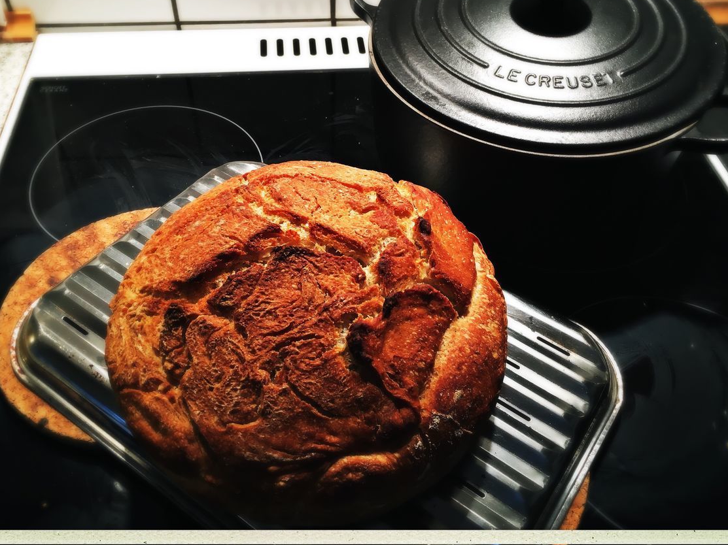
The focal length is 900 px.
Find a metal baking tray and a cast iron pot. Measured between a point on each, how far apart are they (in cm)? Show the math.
Metal baking tray: pixel (472, 496), depth ≈ 54.0 cm
Cast iron pot: pixel (545, 91), depth ≈ 56.7 cm
Offset in the image plane ≈ 25.1 cm
Depth offset = 56.7 - 54.0 = 2.7 cm
Distance = sqrt(offset in the image plane^2 + depth offset^2) = sqrt(25.1^2 + 2.7^2) = 25.2 cm
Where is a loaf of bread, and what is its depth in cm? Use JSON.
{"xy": [307, 342], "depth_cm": 50.3}
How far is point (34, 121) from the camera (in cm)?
68.6
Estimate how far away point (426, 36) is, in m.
0.604
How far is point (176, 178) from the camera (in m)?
0.686
